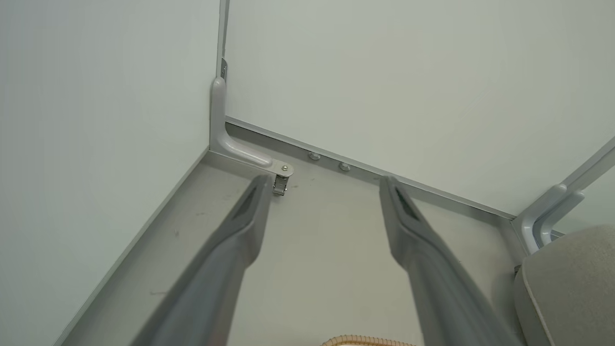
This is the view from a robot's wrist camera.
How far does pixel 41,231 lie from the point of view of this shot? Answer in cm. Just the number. 26.0
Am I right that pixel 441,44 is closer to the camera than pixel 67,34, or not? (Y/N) N.
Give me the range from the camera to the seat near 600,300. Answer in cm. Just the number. 42.0
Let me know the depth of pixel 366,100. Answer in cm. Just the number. 63.8
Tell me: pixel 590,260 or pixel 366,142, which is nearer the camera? pixel 590,260
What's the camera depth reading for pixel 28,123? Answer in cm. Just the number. 21.1
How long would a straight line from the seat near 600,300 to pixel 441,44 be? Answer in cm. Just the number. 54.6
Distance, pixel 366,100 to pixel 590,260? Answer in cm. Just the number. 54.2
